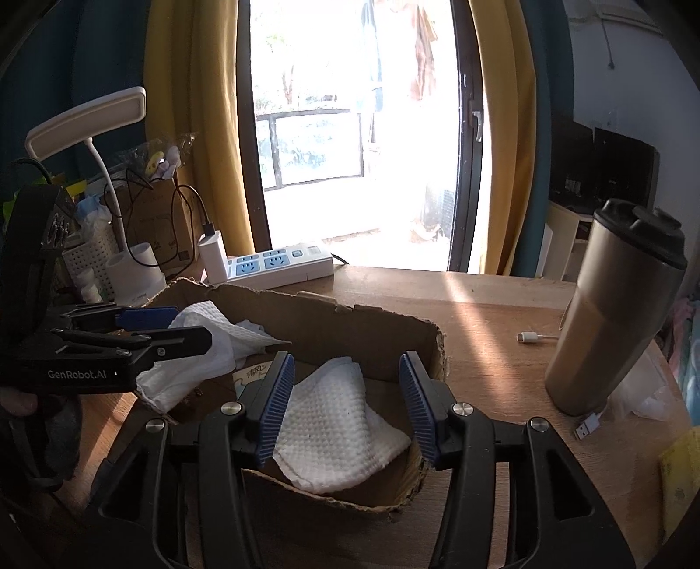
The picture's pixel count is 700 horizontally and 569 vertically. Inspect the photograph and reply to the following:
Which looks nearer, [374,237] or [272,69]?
[272,69]

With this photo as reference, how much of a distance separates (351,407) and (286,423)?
4.6 centimetres

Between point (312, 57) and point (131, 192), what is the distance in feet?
3.855

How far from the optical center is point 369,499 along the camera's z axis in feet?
0.428

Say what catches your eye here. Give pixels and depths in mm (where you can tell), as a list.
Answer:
- charging cable (529, 337)
- steel tumbler (621, 306)
- open cardboard box (385, 332): 191 mm
- white desk lamp (87, 118)
- white power strip (280, 262): 363 mm

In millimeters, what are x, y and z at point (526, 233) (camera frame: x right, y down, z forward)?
(624, -184, 764)

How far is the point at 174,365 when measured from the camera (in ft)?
0.516

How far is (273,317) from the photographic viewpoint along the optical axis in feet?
0.732

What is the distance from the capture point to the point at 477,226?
1050 mm

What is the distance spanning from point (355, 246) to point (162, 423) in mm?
1442

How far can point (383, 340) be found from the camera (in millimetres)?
194

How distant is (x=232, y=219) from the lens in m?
0.508

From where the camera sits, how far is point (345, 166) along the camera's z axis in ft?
4.245

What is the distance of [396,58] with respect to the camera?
1004 mm

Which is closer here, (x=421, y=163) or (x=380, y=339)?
(x=380, y=339)

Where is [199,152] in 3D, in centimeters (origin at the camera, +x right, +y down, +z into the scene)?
(-28.7, -26.2, 42.5)

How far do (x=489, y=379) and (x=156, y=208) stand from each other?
523mm

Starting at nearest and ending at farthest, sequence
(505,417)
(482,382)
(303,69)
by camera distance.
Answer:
(505,417) < (482,382) < (303,69)
